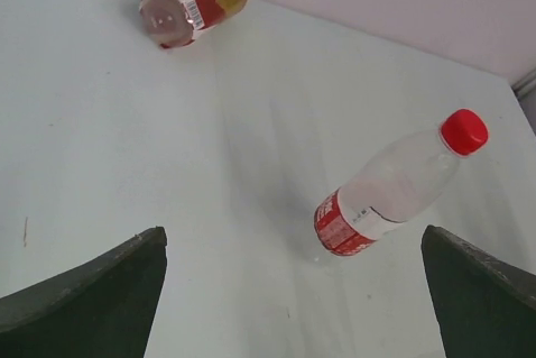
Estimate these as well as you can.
If both were moved onto an empty tray, which would take up more of its surface, the bright red cap at (463, 129) or the bottle at (408, 174)? Answer: the bottle
If a claw at its widest opening fit the bottle at (408, 174) with no room to spare, could it pick up the bright red cap at (463, 129)? Answer: yes
